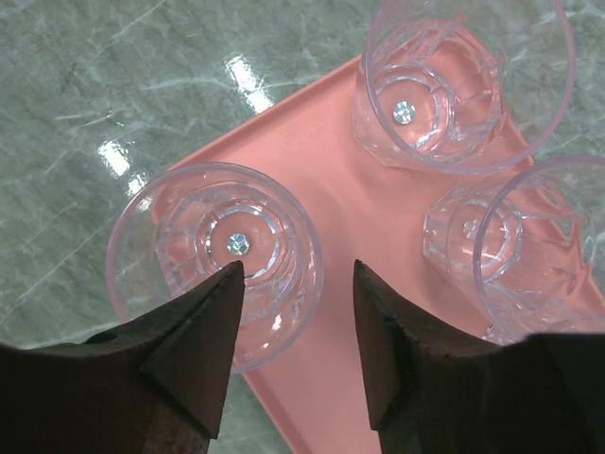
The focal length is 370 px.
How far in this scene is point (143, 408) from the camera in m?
0.063

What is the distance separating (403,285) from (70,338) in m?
0.216

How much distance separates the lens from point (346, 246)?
0.777 feet

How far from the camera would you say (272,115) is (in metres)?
0.225

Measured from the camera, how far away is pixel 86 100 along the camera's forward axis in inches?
8.79

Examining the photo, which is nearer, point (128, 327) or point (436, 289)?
point (128, 327)

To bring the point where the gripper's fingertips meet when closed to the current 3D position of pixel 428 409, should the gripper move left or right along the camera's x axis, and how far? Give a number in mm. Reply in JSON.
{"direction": "right", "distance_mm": 24}

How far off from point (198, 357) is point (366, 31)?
0.215 meters

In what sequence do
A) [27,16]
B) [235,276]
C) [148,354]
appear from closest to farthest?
1. [148,354]
2. [235,276]
3. [27,16]

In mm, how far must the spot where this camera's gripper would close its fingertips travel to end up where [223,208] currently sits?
99

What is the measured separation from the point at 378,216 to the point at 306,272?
5.8 cm

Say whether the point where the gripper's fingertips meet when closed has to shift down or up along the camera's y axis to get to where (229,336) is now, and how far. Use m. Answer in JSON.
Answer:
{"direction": "down", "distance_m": 0.019}

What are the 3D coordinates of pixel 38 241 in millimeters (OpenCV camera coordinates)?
(-169, 10, 229)

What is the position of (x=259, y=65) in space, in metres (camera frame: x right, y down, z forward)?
(-0.031, -0.098, 0.227)

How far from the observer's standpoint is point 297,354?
24.0cm

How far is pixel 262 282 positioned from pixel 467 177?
0.147 meters

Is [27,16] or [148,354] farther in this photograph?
[27,16]

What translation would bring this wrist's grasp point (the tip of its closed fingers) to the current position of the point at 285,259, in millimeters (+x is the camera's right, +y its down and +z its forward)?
(-10, 3, 86)

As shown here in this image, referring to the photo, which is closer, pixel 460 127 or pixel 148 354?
pixel 148 354

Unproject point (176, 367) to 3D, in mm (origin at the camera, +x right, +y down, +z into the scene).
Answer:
(-28, 30, 77)

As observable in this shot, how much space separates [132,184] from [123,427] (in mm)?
194

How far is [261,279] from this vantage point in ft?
0.772

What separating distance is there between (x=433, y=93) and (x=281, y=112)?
0.096 metres

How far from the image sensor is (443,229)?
0.230 metres

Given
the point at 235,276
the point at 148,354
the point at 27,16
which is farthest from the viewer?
the point at 27,16

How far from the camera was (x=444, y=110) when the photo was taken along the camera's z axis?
23.2 centimetres

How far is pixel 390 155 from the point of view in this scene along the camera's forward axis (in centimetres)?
22.6
